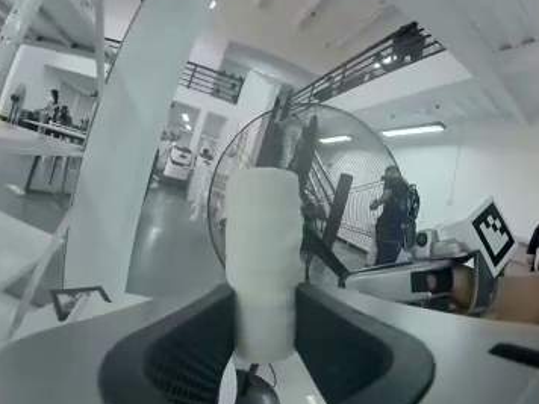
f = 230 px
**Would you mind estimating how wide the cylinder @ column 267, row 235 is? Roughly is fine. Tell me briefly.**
4 centimetres

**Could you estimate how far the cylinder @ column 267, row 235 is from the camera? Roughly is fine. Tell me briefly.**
The camera is 10 centimetres from the cylinder @ column 267, row 235.

